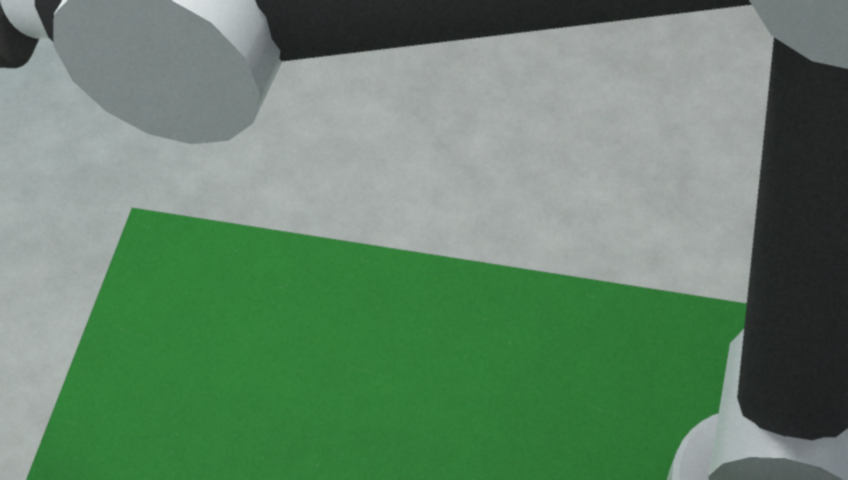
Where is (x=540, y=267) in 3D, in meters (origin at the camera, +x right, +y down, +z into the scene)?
(0.165, 0.039, 1.843)

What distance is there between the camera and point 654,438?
3.044 ft

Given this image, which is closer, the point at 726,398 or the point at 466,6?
the point at 466,6

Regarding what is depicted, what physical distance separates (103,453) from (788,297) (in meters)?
0.499

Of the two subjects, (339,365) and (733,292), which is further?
(733,292)

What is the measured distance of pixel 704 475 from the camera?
34.39 inches

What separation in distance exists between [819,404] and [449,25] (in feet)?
1.109

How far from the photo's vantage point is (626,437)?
3.044 ft

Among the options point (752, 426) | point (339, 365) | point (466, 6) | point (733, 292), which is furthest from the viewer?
point (733, 292)

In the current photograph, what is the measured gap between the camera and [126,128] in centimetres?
197.9

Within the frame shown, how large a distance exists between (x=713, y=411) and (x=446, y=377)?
195mm

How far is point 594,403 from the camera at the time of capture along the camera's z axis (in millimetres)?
943

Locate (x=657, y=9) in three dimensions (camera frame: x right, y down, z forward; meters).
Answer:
(0.091, -0.089, 0.505)

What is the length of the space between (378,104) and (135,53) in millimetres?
1500

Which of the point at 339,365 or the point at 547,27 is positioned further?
the point at 339,365

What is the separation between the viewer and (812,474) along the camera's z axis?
747 mm

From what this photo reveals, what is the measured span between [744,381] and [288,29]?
371 millimetres

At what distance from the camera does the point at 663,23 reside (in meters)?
2.132

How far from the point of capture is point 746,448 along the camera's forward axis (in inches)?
29.81

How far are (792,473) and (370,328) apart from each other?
346 millimetres

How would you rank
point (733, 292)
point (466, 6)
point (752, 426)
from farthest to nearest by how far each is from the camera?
point (733, 292)
point (752, 426)
point (466, 6)

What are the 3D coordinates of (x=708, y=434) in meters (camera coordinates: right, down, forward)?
(0.195, 0.133, 0.891)

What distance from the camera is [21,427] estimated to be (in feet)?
5.516
